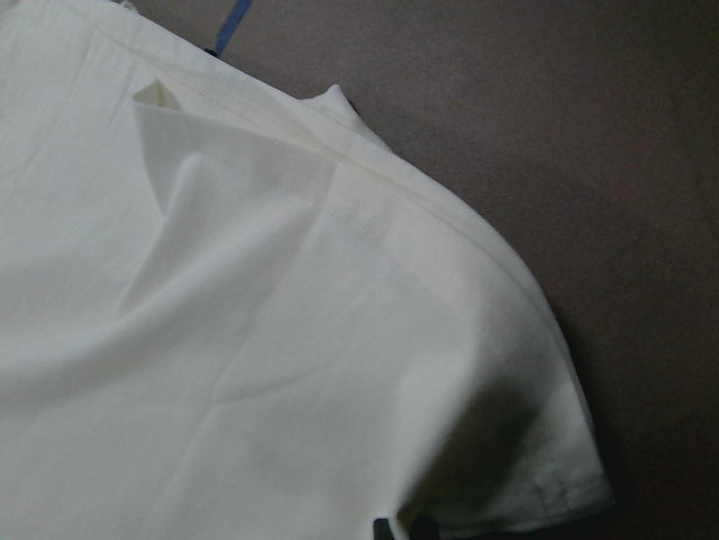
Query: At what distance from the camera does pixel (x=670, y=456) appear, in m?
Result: Estimated at 0.149 m.
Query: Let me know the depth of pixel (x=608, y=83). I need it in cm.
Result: Roughly 17.9 cm.
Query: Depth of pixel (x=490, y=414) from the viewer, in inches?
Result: I'd say 6.3 in.
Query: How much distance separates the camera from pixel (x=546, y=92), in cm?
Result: The depth is 18.9 cm.
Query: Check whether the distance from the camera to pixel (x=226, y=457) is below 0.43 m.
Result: yes
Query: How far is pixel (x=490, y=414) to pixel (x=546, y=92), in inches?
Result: They're about 4.6 in apart.
